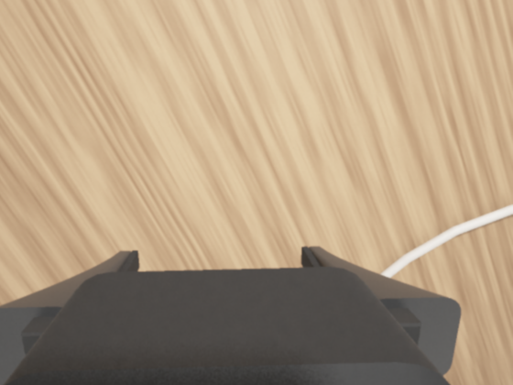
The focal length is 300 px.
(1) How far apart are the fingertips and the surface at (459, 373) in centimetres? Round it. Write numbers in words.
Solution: twenty-five centimetres
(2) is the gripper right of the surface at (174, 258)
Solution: yes
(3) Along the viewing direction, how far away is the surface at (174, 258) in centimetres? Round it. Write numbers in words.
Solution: twenty centimetres
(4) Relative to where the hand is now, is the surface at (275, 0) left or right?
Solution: right
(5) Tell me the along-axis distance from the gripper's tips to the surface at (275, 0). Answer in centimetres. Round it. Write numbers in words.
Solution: eight centimetres
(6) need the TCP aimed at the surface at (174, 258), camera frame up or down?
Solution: down
